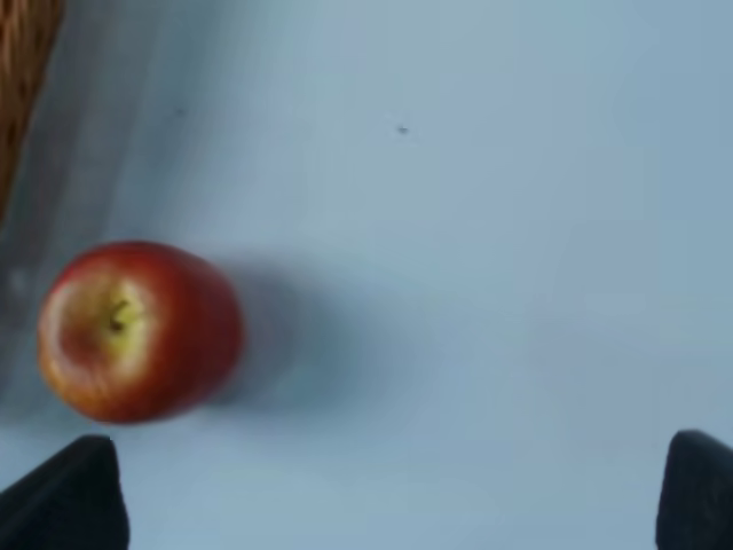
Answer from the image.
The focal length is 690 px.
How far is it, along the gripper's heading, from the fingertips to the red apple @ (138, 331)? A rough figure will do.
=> Roughly 14 centimeters.
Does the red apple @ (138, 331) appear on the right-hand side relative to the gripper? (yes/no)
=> No.
